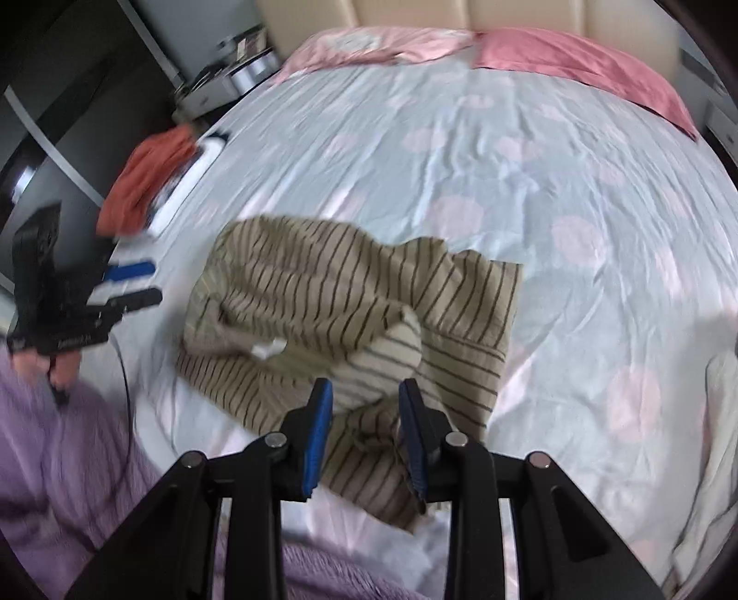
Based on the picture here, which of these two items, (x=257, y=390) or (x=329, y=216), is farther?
(x=329, y=216)

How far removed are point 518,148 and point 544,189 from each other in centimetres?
10.5

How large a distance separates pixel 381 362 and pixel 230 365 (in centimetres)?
18.5

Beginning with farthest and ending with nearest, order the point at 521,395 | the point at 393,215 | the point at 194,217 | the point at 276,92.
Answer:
the point at 276,92 > the point at 194,217 > the point at 393,215 > the point at 521,395

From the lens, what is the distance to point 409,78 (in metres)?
0.553

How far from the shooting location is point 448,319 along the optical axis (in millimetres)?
221

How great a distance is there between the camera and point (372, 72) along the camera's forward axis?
2.085 feet

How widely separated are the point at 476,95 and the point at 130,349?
0.854 meters

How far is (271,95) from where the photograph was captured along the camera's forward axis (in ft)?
2.522

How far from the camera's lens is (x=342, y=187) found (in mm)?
390

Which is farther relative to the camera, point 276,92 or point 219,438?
point 276,92

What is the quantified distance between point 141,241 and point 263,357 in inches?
23.03

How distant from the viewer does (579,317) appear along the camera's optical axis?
0.736 feet

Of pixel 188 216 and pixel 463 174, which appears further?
pixel 188 216

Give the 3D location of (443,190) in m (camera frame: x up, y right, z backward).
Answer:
(0.158, 0.100, -0.340)

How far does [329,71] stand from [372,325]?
1024mm

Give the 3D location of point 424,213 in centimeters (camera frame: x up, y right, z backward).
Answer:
(12.0, 6.9, -33.0)

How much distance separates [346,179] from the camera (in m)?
0.397

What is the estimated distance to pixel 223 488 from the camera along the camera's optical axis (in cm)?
6.0

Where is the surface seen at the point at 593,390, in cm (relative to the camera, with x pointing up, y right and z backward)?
(-7.2, 20.6, -19.1)

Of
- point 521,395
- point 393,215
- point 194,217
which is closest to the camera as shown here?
point 521,395

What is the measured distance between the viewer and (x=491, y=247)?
0.286 meters

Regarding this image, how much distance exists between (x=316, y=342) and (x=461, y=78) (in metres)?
0.719
